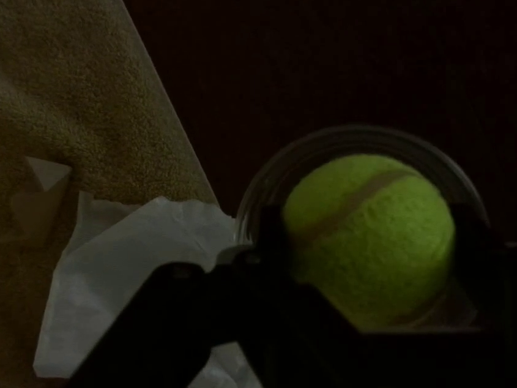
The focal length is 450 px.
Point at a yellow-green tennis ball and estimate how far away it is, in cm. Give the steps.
Pixel: (365, 211)
Edge pixels: (300, 181), (440, 291)
Size in pixels = sqrt((440 - 300)^2 + (291 - 181)^2) = 178 px
Actual size ≈ 5.7 cm
Depth = focal length * actual size / size in pixels = 450 * 5.7 / 178 = 14.4 cm
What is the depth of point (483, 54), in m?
0.247
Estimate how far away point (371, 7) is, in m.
0.256
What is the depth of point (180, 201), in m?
0.284
